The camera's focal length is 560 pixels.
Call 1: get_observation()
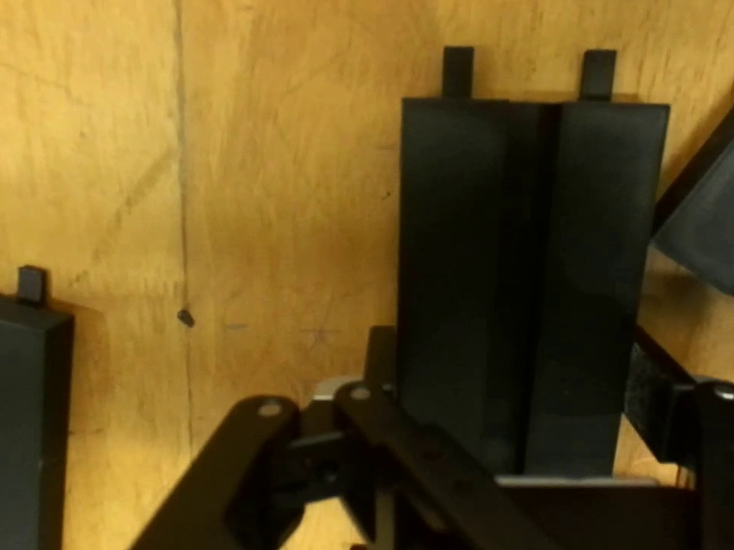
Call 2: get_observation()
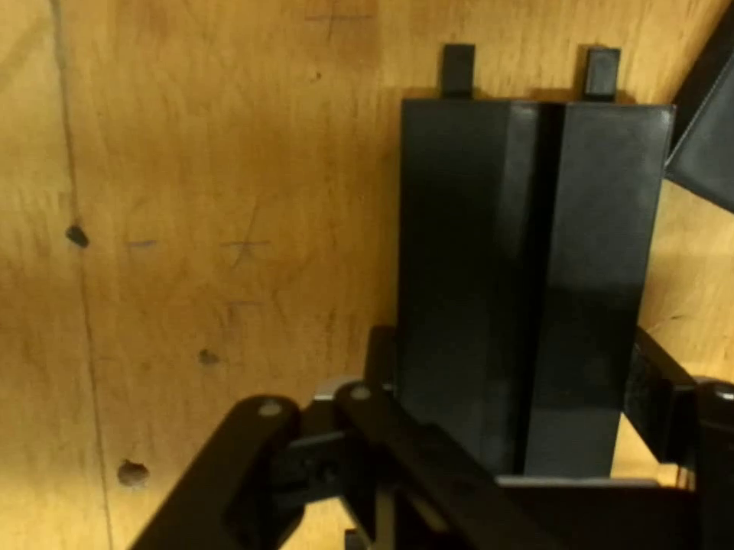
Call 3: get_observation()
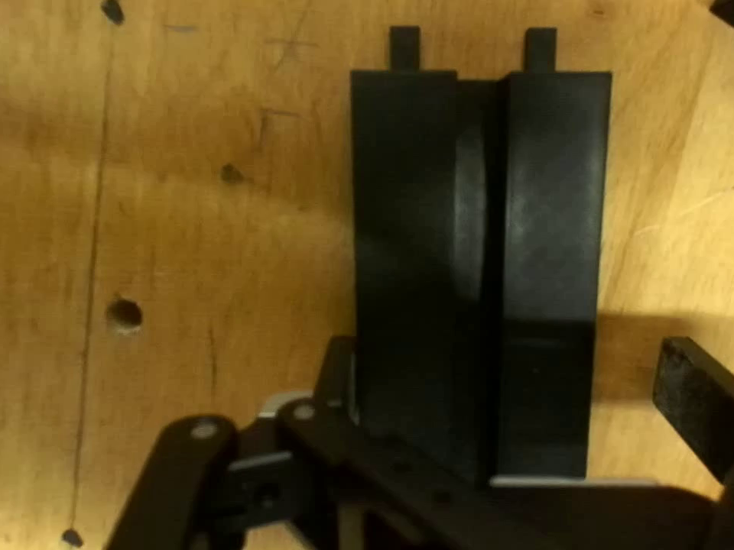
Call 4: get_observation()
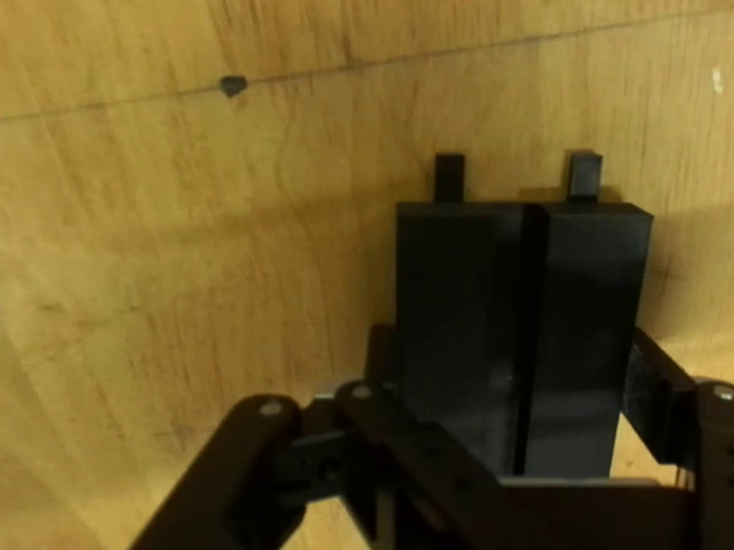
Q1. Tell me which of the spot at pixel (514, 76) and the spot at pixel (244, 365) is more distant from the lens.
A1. The spot at pixel (244, 365).

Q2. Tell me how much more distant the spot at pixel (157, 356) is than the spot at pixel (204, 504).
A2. 7.6 cm.

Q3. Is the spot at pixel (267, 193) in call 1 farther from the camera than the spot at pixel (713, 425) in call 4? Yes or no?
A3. Yes.

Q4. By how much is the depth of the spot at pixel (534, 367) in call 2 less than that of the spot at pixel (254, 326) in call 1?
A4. 3.7 cm.

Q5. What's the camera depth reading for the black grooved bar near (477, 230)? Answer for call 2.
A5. 13.3 cm.

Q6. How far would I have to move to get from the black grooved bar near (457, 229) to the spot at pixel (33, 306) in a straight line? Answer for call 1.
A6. 14.0 cm.

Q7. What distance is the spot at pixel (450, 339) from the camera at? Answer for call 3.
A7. 14.4 cm.

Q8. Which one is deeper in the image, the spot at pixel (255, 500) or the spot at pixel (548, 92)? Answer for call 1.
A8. The spot at pixel (548, 92).

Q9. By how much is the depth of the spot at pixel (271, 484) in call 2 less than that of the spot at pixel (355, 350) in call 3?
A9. 4.3 cm.

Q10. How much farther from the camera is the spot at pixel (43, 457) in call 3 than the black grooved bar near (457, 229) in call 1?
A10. 3.0 cm.

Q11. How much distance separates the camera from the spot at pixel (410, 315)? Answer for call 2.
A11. 13.9 cm.

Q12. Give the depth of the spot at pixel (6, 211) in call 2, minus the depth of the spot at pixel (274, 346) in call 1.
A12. -2.9 cm.

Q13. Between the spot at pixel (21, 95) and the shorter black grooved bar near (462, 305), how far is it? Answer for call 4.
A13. 11.7 cm.

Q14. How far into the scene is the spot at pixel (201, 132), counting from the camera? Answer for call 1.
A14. 16.3 cm.

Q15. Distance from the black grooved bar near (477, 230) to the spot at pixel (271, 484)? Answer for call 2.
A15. 7.2 cm.

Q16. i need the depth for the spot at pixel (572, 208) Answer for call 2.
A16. 12.7 cm.

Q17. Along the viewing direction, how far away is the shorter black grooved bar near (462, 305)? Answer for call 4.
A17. 14.5 cm.

